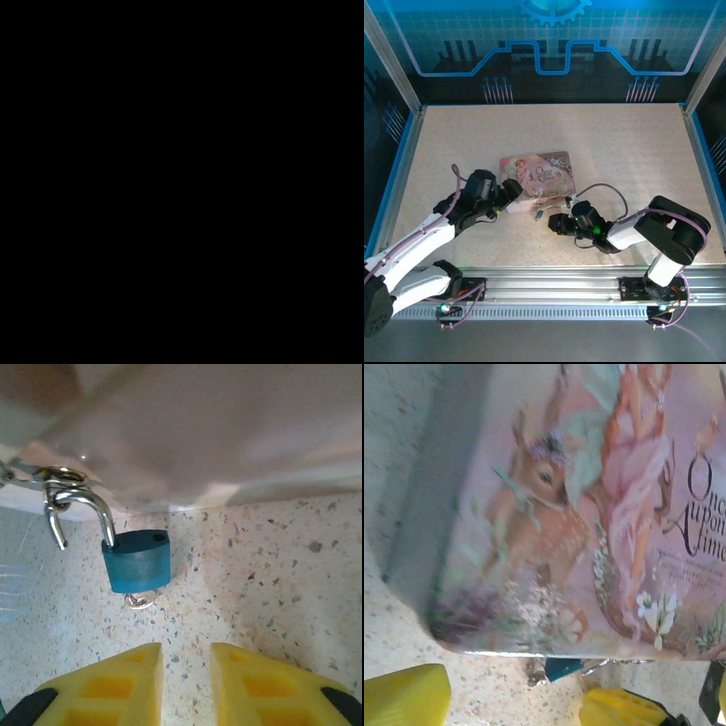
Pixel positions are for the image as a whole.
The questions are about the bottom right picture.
Input: fingertips—the pink tin at [596, 505] distance in inches?
Output: roughly 2.9 inches
